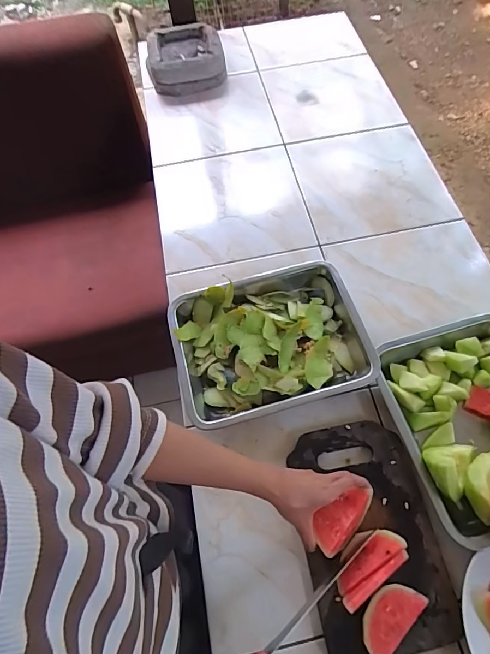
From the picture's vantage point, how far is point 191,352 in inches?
27.05

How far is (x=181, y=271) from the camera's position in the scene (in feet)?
2.57

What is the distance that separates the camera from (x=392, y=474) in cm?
55.1

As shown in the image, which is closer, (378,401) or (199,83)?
(378,401)

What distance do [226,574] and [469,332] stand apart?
0.52 m

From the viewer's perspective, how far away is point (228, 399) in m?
0.64

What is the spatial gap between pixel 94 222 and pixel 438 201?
37.98 inches

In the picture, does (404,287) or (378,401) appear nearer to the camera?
(378,401)

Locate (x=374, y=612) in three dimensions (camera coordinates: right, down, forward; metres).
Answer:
(0.158, 0.349, 0.468)

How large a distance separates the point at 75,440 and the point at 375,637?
0.43 metres

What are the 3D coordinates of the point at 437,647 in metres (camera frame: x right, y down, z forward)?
(0.235, 0.391, 0.460)

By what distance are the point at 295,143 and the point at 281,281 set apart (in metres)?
0.39

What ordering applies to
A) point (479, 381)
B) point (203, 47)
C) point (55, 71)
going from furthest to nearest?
1. point (55, 71)
2. point (203, 47)
3. point (479, 381)

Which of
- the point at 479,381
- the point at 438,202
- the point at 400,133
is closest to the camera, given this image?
the point at 479,381

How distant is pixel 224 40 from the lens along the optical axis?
1.13 meters

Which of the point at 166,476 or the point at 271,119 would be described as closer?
the point at 166,476

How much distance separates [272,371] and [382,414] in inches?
7.38

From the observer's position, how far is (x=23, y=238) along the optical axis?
4.171ft

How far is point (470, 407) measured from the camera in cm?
59.7

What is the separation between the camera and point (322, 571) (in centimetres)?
50.1

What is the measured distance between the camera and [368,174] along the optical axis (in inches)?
33.64

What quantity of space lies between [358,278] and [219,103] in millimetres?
610

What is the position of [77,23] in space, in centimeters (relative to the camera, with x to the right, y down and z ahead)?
(-41.5, -75.9, 107.3)
